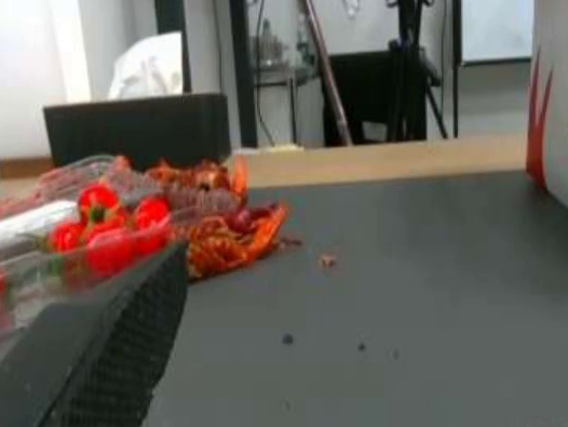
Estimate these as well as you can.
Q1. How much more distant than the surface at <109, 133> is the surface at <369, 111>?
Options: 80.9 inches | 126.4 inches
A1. 80.9 inches

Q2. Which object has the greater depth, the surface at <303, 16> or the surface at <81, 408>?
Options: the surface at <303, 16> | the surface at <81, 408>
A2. the surface at <303, 16>

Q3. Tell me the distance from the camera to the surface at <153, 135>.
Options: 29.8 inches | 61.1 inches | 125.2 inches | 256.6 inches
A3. 29.8 inches

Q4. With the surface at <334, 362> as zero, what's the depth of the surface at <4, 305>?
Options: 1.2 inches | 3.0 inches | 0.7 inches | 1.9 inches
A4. 3.0 inches

